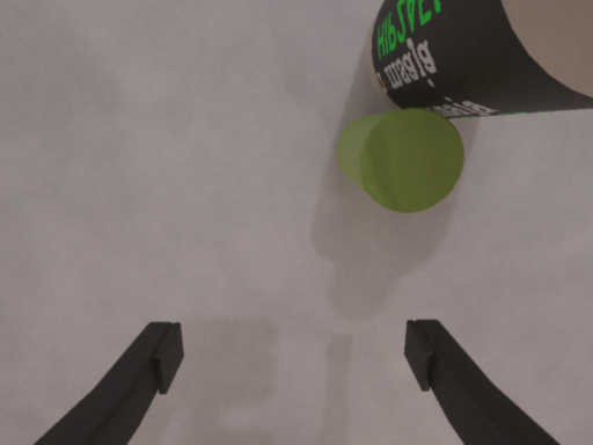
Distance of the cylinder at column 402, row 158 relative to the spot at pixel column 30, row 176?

19.1 cm

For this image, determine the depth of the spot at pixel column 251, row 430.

22.9 cm

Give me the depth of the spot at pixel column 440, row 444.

23.2 cm

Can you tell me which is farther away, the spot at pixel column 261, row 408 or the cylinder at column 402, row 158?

the spot at pixel column 261, row 408

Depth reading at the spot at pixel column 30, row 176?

18.6 cm

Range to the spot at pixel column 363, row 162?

11.4 cm

